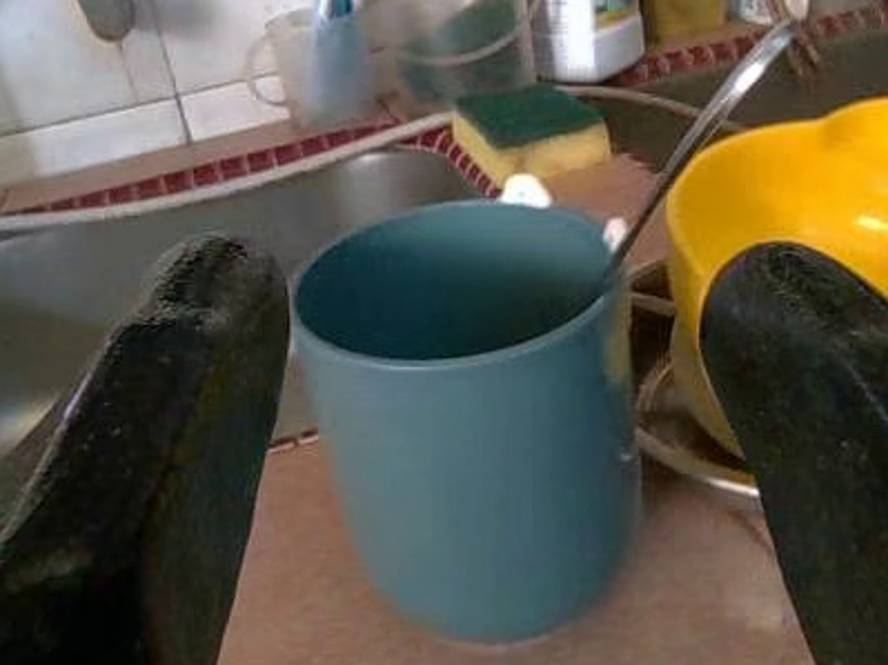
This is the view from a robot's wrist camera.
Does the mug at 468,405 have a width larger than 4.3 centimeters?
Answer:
yes
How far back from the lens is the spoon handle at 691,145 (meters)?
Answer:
It's roughly 0.190 meters from the lens.
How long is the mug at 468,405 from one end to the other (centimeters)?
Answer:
Approximately 11.7 centimeters.
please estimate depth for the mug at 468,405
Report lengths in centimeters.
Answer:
Roughly 18.6 centimeters.
